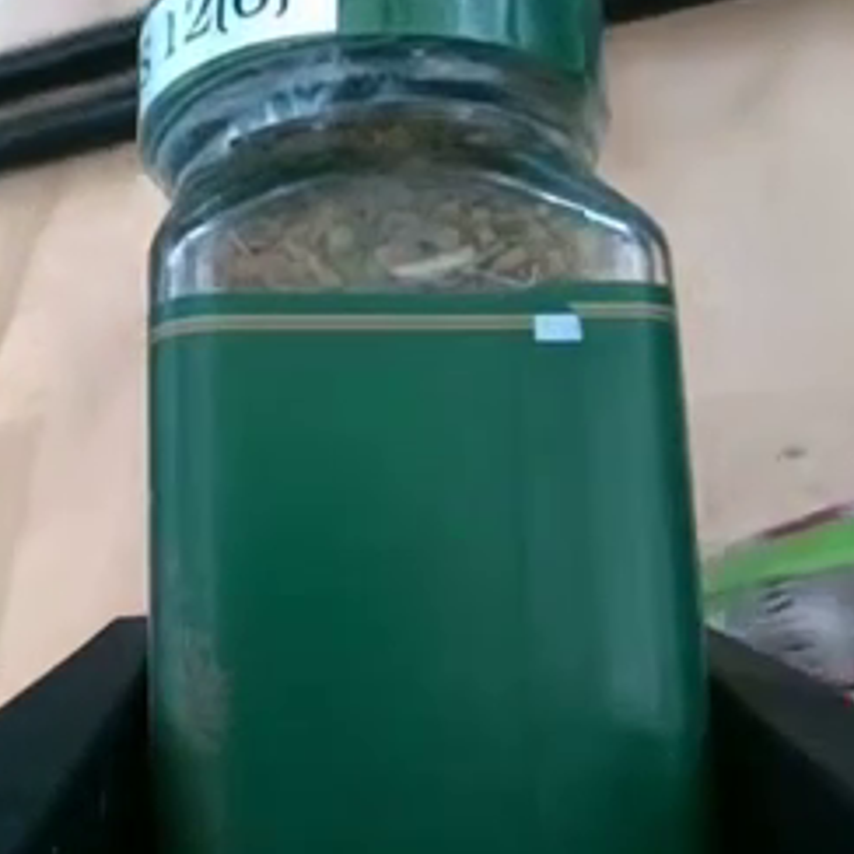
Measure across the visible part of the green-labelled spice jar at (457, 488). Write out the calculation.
Physical span ≈ 3.9 cm
Endpoints: (151, 498), (686, 482)
Span in the image = √((686 − 151)² + (498 − 482)²) = 535 px
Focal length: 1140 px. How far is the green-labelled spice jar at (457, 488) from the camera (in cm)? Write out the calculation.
Distance from the camera = focal length × physical span / span in the image = 1140 × 3.9 / 535 = 8.3 cm
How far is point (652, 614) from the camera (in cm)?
8.0
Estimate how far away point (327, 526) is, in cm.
7.9
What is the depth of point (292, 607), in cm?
7.9
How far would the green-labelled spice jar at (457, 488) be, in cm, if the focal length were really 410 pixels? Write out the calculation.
Distance from the camera = focal length × physical span / span in the image = 410 × 3.9 / 535 = 3.0 cm
